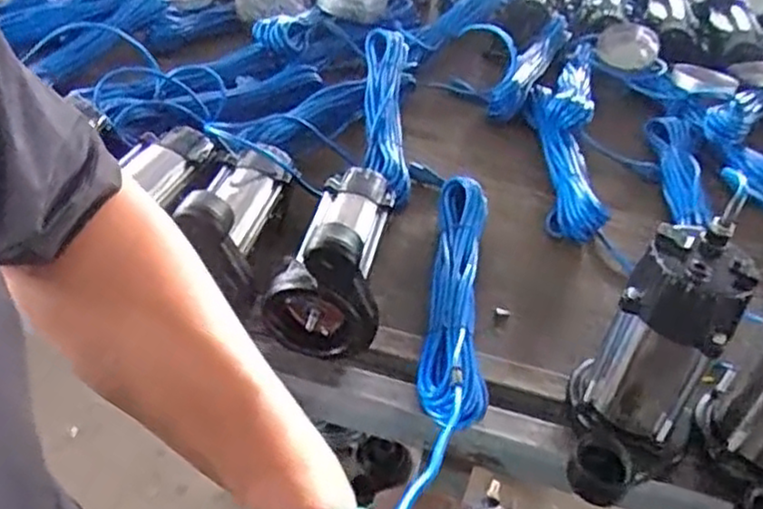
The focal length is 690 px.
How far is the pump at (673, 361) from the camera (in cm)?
63.0
